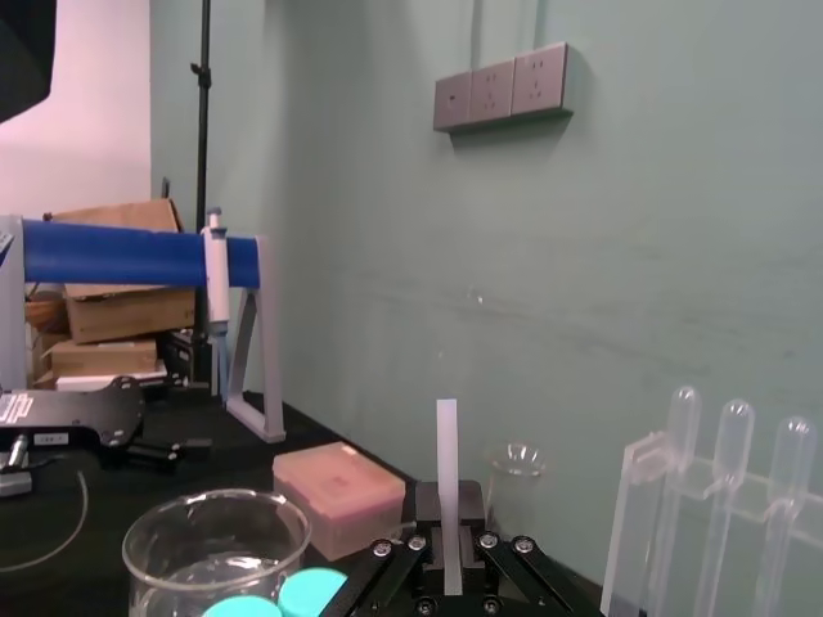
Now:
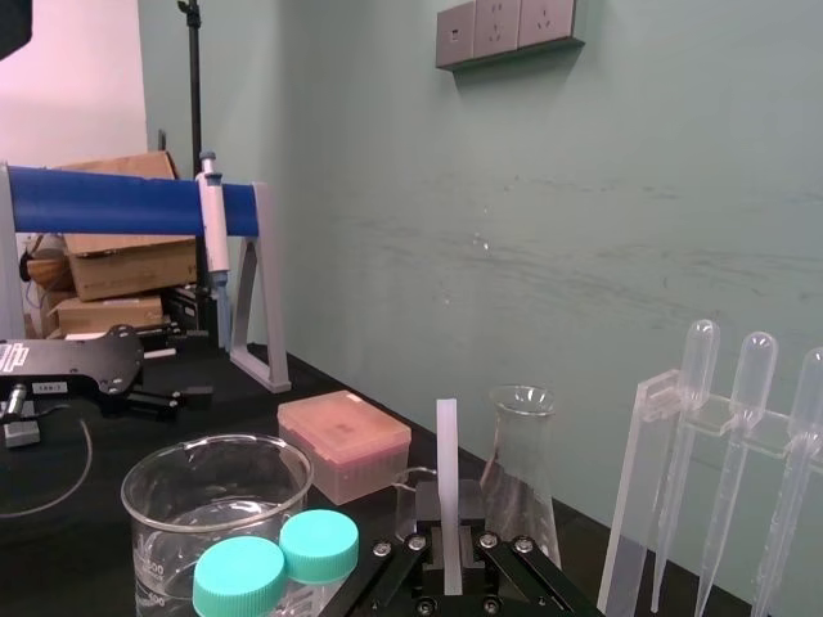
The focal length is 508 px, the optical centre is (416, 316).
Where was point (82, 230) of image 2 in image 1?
[88, 280]
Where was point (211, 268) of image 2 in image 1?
[212, 318]
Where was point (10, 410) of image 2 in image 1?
[11, 462]
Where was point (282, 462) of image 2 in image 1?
[279, 518]
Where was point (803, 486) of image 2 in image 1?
[784, 551]
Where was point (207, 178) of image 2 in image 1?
[212, 232]
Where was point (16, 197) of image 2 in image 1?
[27, 249]
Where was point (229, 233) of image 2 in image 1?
[231, 285]
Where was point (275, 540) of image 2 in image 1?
[274, 600]
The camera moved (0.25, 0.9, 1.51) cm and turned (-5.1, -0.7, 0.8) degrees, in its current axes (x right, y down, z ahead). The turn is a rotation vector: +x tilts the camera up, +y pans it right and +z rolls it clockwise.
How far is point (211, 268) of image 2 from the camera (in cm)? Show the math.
Same point in image 1: (212, 318)
Lens distortion: small
Corrected for the turn = (212, 318) rotated by (5.1, 0.7, -0.8) degrees = (218, 276)
Parallax in y = 276 − 268 = 8 px, too small to triangulate
Estimated depth ≈ 61.4 cm
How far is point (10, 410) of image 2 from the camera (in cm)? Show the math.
Same point in image 1: (11, 462)
Lens distortion: small
Corrected for the turn = (11, 462) rotated by (5.1, 0.7, -0.8) degrees = (31, 418)
Parallax in x = 31 − 10 = 21 px
Pixels from centre = 31 − 416 = -385 px
Depth = (focal length × move right − pixels from centre × move ahead) ÷ parallax = (508 × 0.25 − (-385) × 1.51) ÷ 21 = (127 − (-581.35)) ÷ 21 = 708.35 ÷ 21 = 33.7 cm
